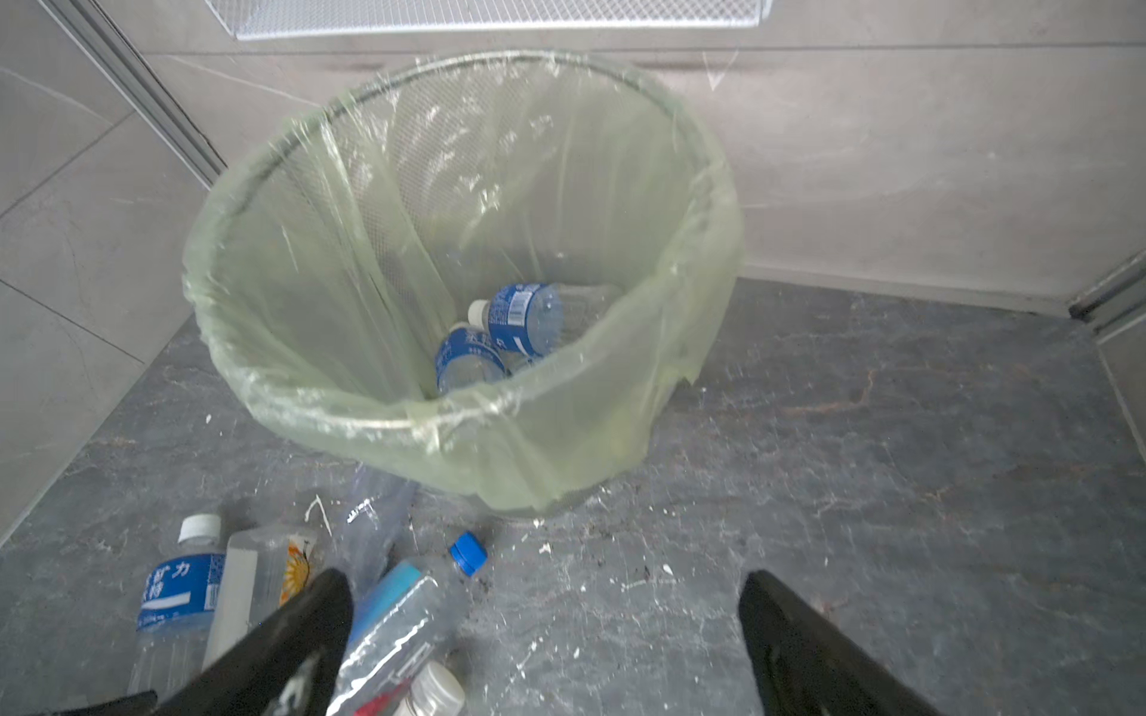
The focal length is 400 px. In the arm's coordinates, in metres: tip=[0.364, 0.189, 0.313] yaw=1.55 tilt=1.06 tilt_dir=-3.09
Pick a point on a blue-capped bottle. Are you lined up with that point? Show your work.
Blue-capped bottle: at (412, 613)
Spot straight below the gripper: (584, 626)
Gap right in the picture: about -0.135 m
Gap up in the picture: about 0.009 m
Picture right, in the arm's axes = (cos(yaw), sin(yaw)) = (cos(1.55), sin(1.55)) = (0.021, 1.000)
Picture up, in the arm's axes = (-sin(yaw), cos(yaw)) = (-1.000, 0.021)
Move = gap right * picture right + gap up * picture up = -0.135 * (0.021, 1.000) + 0.009 * (-1.000, 0.021) = (-0.012, -0.135) m
Goal = tip + move = (0.364, 0.189) + (-0.012, -0.135) = (0.352, 0.054) m
Distance to move = sqrt((-0.012)^2 + (-0.135)^2) = 0.136 m
Lined up (within 0.02 m)? 0.136 >= 0.02, so no
